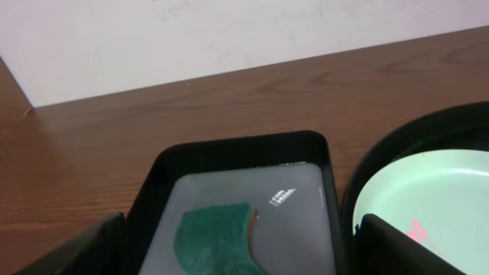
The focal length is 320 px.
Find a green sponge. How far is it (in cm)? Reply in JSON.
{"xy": [220, 249], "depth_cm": 24.7}
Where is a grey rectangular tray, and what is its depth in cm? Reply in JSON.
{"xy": [298, 197], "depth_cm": 31.3}
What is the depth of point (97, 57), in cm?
62.3
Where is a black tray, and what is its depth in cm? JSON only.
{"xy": [454, 128], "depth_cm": 34.2}
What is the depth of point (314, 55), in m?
0.597
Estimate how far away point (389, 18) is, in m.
0.552
